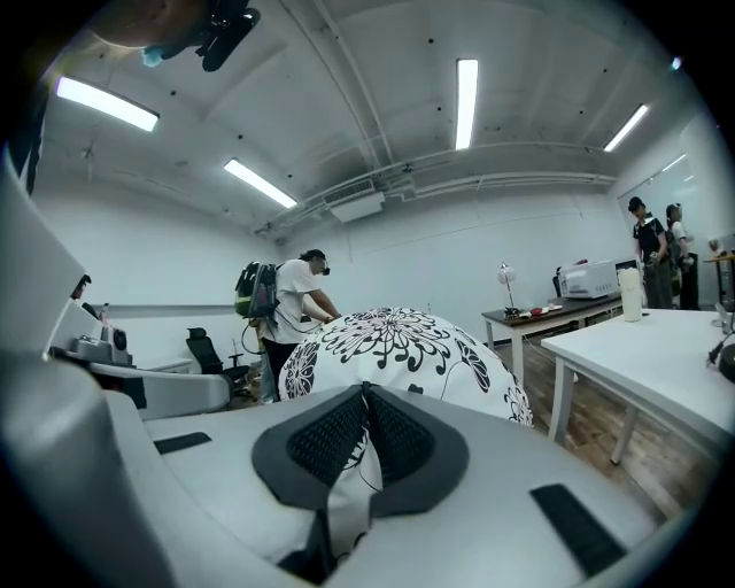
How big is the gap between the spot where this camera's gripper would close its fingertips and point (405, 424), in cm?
4.3

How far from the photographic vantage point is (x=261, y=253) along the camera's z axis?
3246 mm

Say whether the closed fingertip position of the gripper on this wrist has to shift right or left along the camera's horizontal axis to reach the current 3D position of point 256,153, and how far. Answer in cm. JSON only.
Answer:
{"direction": "left", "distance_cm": 154.4}

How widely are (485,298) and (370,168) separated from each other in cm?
294.3

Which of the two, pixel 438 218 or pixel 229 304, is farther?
pixel 438 218

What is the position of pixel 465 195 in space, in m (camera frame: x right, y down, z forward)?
(1.843, -1.850, 2.732)

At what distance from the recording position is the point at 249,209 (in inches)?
104.46

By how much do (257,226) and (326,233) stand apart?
142.9cm

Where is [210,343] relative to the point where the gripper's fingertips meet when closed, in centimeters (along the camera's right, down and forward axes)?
(-218.5, 64.6, 175.6)

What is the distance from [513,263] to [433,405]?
3.500 meters

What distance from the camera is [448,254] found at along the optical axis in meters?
2.842

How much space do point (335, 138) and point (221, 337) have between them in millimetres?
3509

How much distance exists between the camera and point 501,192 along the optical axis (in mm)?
2506

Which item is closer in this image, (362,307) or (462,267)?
(462,267)

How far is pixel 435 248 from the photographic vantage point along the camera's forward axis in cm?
290.8

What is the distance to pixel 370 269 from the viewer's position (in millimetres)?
3256

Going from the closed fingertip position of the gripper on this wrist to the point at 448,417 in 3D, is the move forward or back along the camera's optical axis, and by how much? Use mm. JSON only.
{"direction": "back", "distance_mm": 22}

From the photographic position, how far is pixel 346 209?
9.319 ft

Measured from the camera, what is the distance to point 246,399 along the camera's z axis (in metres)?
1.788

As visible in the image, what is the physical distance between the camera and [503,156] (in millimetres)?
2283

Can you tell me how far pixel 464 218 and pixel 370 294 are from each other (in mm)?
2253

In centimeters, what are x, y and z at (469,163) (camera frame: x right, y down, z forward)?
(192.6, -248.0, 253.0)

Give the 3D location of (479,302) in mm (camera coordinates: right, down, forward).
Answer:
(1927, 149, 2668)

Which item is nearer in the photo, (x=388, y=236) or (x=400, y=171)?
(x=400, y=171)

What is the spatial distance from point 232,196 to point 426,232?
11.406ft
